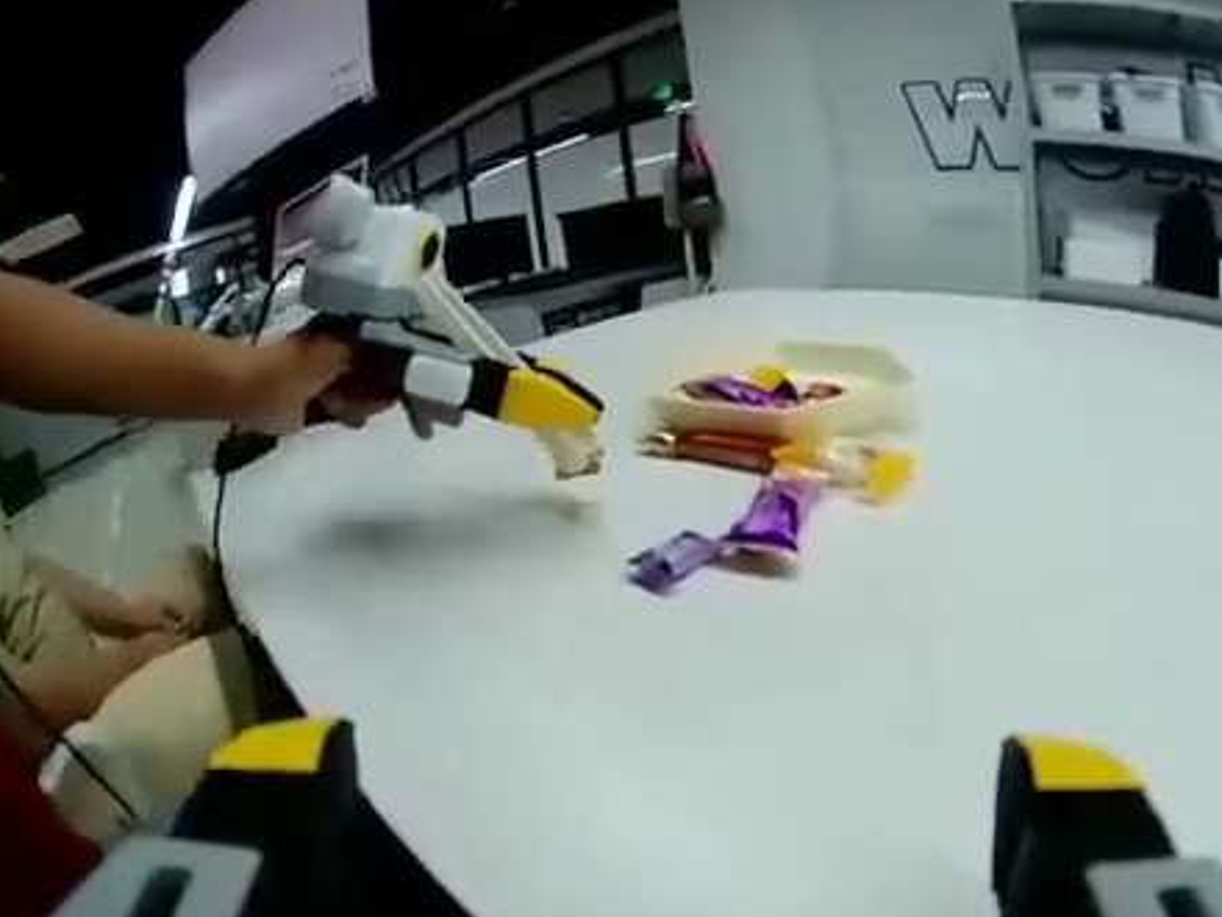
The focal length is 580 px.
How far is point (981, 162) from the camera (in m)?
2.076
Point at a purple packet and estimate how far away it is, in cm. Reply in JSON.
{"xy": [656, 568], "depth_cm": 25.5}
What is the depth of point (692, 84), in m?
2.495
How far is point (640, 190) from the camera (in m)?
3.537
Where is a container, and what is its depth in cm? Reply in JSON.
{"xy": [1070, 95], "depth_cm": 136.6}
